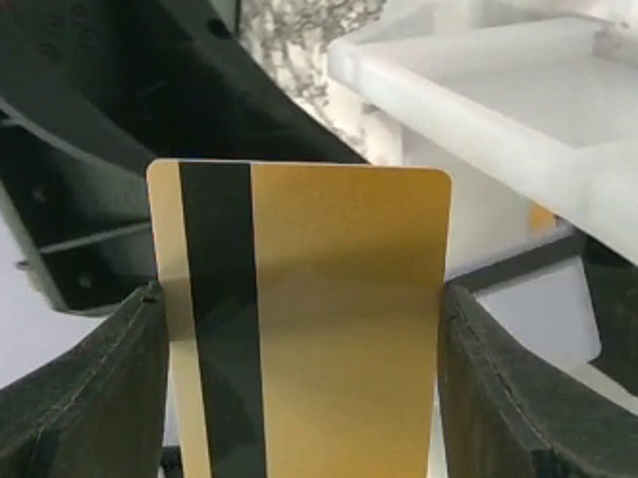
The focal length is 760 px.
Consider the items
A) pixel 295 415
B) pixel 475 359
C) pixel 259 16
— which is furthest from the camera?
pixel 259 16

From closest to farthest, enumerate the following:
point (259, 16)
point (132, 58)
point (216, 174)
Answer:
point (216, 174), point (132, 58), point (259, 16)

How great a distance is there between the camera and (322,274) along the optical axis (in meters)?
0.141

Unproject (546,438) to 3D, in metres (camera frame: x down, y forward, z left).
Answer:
(0.020, 0.075, -0.023)

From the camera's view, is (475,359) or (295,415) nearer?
(475,359)

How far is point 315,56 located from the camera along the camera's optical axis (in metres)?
0.439

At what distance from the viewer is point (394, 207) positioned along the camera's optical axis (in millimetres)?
133

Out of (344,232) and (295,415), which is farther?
(295,415)

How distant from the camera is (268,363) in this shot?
6.00 inches

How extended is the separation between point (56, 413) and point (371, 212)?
65 millimetres

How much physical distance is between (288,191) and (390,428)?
0.186 ft

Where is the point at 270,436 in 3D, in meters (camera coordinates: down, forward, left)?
(0.041, 0.161, 0.010)

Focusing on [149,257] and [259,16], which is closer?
[149,257]

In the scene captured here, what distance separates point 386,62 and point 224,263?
68 mm

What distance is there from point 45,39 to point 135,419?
15.8cm

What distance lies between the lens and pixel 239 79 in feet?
0.771

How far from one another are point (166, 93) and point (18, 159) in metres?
0.051

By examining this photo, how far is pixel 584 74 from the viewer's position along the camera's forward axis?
0.195 metres

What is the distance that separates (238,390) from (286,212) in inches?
1.67

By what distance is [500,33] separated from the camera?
0.664 ft

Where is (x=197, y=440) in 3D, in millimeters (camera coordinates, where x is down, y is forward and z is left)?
(43, 163, 26)

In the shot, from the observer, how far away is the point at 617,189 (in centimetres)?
11.0

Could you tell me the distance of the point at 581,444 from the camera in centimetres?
7.3
